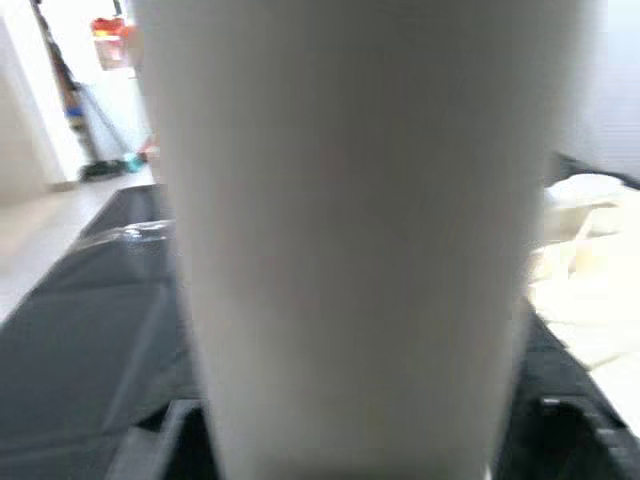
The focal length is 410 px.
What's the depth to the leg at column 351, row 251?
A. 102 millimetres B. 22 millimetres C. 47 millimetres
C
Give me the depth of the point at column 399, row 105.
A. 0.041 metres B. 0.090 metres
A
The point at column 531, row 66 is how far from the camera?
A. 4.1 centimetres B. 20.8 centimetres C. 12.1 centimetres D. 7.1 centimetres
A
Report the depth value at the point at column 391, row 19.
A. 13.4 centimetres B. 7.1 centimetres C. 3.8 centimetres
C
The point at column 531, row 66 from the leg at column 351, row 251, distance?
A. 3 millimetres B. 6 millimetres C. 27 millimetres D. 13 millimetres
C
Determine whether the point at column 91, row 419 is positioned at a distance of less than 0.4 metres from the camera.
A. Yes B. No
A
